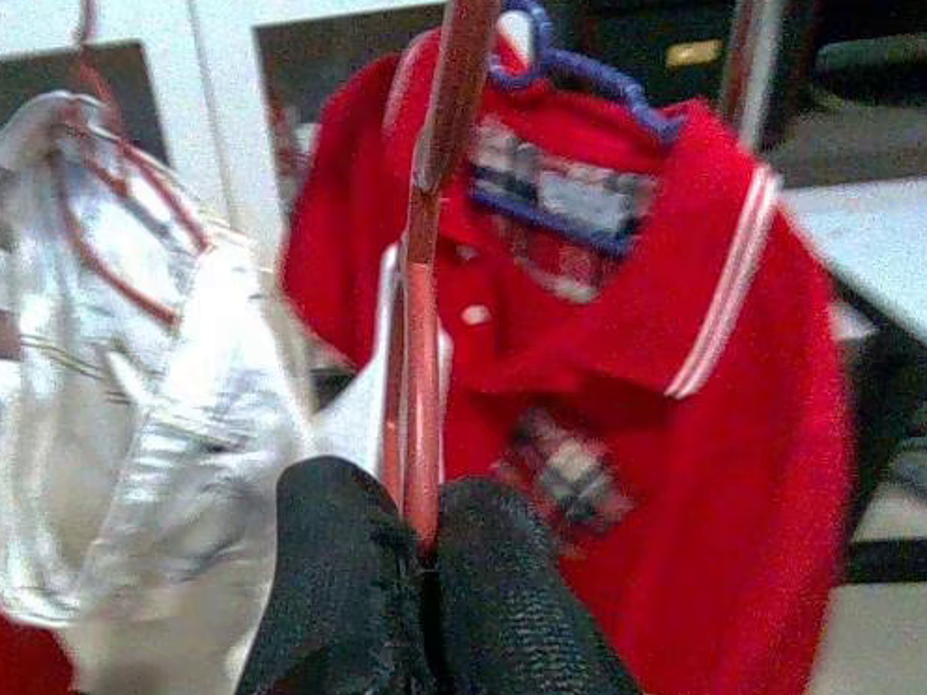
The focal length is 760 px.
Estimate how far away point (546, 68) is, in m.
0.379
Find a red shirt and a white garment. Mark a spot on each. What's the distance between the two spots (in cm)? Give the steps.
Red shirt: at (696, 370), depth ≈ 34.5 cm
White garment: at (144, 436), depth ≈ 36.3 cm
Gap across the image ≈ 25.9 cm
Depth gap = 36.3 - 34.5 = 1.8 cm
Total distance = √(gap across the image² + depth gap²) = √(25.9² + 1.8²) = 26.0 cm
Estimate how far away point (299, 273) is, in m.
0.555
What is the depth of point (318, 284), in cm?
55.0
